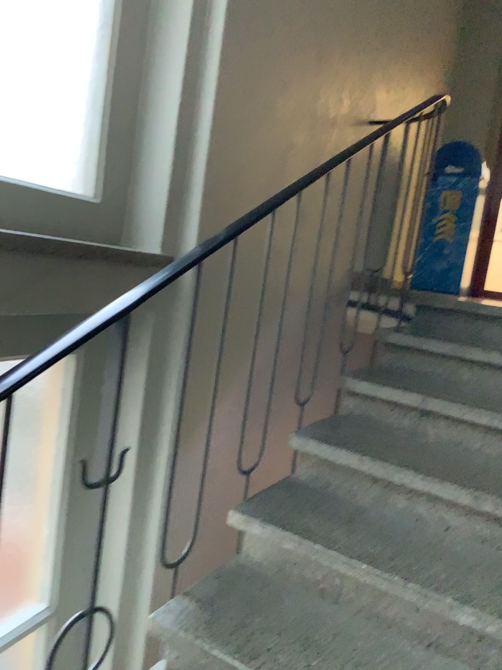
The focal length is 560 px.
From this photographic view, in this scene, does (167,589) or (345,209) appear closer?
(167,589)

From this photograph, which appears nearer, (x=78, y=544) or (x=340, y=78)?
(x=78, y=544)

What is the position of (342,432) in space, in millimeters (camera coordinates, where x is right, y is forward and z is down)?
(323, 1950, 364)

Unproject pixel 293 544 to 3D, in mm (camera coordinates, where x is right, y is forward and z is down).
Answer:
(116, 1507, 585)

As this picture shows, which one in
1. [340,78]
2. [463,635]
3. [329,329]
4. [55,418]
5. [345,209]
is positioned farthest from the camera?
[329,329]

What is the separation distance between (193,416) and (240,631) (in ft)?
2.47

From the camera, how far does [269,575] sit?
1544 mm

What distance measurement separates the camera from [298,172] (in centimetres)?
238

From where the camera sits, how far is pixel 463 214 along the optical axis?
13.3 ft

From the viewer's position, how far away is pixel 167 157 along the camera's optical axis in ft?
5.52

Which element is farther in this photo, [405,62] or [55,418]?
[405,62]

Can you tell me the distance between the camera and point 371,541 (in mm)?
1515

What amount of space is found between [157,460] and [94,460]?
16 cm

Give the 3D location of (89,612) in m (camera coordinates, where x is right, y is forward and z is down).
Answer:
(-0.35, 1.20, 0.61)

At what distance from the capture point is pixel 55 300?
134 cm

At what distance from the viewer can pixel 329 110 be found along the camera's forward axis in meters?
2.58

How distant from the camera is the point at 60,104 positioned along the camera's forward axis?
4.83ft

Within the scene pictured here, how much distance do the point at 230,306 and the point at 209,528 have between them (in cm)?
89

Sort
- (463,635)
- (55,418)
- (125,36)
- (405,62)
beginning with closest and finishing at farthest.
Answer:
(463,635) → (125,36) → (55,418) → (405,62)

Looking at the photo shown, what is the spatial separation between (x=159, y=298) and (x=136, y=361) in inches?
8.8

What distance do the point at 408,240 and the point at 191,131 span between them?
1355 millimetres

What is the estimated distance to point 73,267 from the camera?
1352 millimetres

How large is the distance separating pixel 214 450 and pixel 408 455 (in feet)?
2.39
